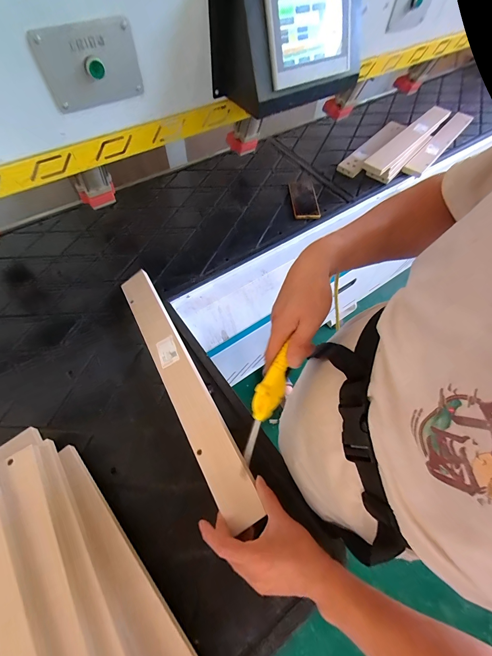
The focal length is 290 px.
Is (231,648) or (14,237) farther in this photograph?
(14,237)

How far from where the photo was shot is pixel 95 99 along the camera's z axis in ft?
1.618

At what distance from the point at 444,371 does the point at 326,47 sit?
682 mm

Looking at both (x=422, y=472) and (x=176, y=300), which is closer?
(x=422, y=472)

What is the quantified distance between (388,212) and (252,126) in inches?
25.82

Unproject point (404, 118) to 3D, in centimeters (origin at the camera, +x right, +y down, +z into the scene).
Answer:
(66.7, -87.9, 121.1)

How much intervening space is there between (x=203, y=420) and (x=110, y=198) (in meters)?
0.616

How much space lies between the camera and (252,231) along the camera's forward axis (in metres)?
0.828

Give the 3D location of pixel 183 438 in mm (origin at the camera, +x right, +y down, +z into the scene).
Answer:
(-117, 205, 535)

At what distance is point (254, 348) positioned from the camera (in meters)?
1.100

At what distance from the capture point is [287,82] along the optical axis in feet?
1.825

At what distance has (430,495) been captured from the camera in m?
0.208

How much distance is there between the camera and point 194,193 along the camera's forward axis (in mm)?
890

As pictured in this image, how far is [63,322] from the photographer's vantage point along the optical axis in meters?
0.656

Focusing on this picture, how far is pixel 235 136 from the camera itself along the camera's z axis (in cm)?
88.6

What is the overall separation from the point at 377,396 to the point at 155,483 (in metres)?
0.413

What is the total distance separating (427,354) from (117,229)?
82.8cm

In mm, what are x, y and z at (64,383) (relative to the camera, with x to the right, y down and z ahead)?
(-378, 114, 599)

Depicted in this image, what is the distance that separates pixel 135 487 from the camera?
49.1 centimetres

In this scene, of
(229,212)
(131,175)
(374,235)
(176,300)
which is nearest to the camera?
(374,235)

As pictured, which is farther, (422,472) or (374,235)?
(374,235)

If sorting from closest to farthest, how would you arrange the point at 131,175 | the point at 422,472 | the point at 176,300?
the point at 422,472 < the point at 176,300 < the point at 131,175

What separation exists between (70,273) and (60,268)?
3.2 centimetres
